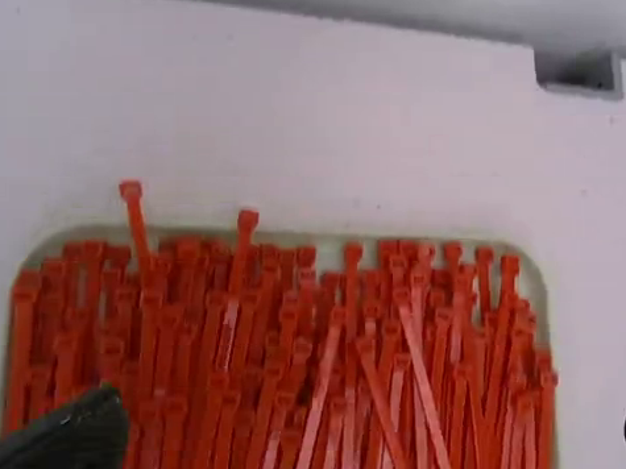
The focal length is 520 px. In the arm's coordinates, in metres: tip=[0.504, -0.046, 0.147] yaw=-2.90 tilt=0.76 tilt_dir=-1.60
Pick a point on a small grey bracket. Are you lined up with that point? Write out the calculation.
Small grey bracket: at (579, 69)
Where the gripper would land if it went straight down: (297, 384)
Offset right in the image ≈ 0.200 m
Offset up in the image ≈ 0.217 m
Image right, in the arm's axes = (cos(yaw), sin(yaw)) = (cos(-2.90), sin(-2.90)) = (-0.971, -0.239)
Image up, in the arm's axes = (-sin(yaw), cos(yaw)) = (0.239, -0.971)
Move = offset right × image right + offset up × image up = 0.200 × (-0.971, -0.239) + 0.217 × (0.239, -0.971) = (-0.142, -0.259) m
New position = tip + move = (0.504, -0.046) + (-0.142, -0.259) = (0.362, -0.305) m
Length of the move = √((-0.142)² + (-0.259)²) = 0.295 m
Lined up (within 0.02 m)? 0.295 ≥ 0.02, so no
